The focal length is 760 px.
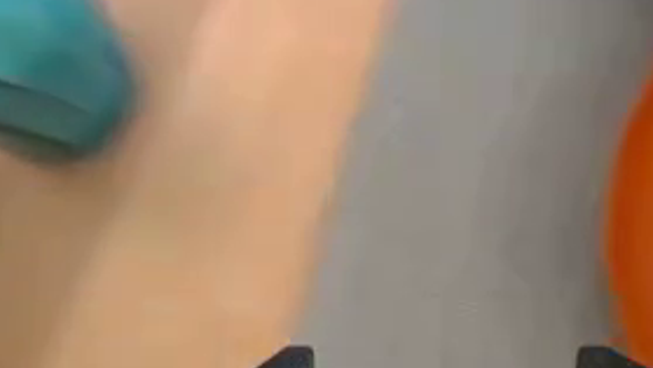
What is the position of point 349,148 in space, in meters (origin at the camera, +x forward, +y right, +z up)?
(0.291, 0.009, 0.013)

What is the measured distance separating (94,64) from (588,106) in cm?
18.2

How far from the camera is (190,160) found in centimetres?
29.6

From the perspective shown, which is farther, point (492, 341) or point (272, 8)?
point (272, 8)

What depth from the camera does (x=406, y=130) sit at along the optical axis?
29.1 cm

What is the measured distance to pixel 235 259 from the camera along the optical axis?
11.17 inches

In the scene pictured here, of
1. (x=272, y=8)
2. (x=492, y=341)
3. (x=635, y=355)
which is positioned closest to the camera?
(x=635, y=355)

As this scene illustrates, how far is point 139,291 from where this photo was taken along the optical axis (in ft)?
0.932

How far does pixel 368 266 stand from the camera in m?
0.278

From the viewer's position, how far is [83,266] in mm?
289

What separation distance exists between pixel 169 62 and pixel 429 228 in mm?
123

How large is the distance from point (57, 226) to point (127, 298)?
0.133 ft

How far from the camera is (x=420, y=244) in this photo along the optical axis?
0.278 meters

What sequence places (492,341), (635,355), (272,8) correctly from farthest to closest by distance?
(272,8) > (492,341) > (635,355)

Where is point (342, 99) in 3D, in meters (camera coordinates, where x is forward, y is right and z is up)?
(0.297, 0.007, 0.032)

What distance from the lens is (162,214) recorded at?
29.2 cm

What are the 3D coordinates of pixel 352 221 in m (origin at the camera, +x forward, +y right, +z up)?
(0.283, 0.010, -0.014)

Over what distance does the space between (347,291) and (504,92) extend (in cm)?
9.7

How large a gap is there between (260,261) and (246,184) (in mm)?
31

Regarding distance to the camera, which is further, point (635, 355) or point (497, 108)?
point (497, 108)

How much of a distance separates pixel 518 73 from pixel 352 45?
0.216 ft

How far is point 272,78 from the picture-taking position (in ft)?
0.994

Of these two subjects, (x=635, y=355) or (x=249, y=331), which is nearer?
(x=635, y=355)
